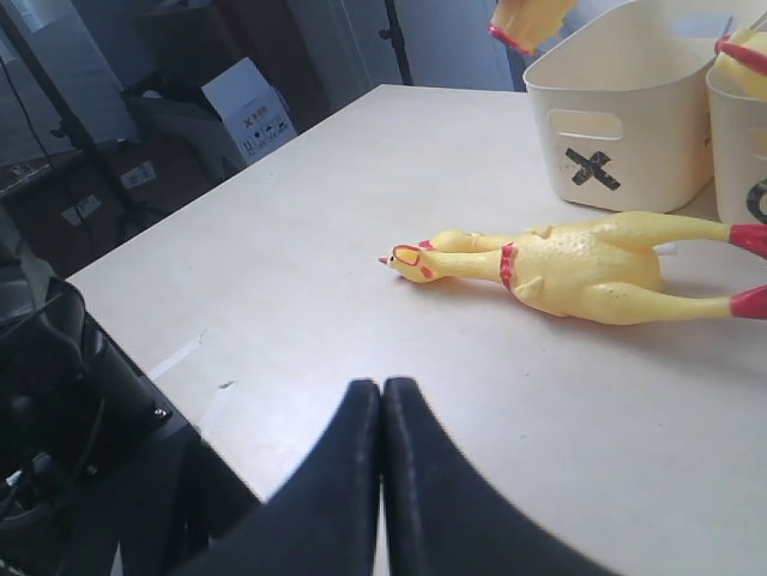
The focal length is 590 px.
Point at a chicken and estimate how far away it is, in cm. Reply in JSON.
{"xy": [595, 269], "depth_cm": 47.2}
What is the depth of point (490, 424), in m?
0.465
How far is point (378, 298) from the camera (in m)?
0.642
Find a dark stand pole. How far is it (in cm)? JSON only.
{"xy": [137, 213], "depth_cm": 180.8}
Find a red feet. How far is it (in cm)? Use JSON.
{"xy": [749, 237], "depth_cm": 40.4}
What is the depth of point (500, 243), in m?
0.596
